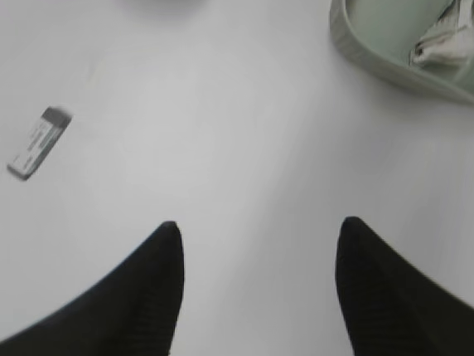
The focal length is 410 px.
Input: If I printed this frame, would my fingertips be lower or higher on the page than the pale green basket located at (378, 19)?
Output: lower
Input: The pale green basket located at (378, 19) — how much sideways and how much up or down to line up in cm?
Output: right: 9.3 / up: 4.6
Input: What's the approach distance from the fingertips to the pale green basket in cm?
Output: 23.0
